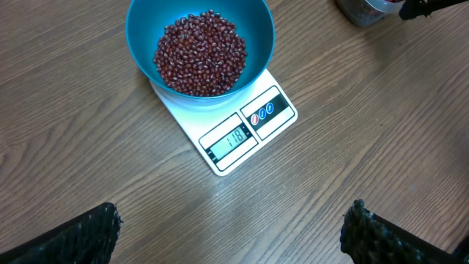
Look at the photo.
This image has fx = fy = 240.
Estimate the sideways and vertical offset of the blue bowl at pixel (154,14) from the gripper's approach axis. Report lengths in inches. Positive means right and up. (-4.0, 3.0)
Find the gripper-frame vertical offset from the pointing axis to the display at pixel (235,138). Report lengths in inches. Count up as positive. -3.2
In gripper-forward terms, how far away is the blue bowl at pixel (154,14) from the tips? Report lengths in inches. 10.2
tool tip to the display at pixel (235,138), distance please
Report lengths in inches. 9.4
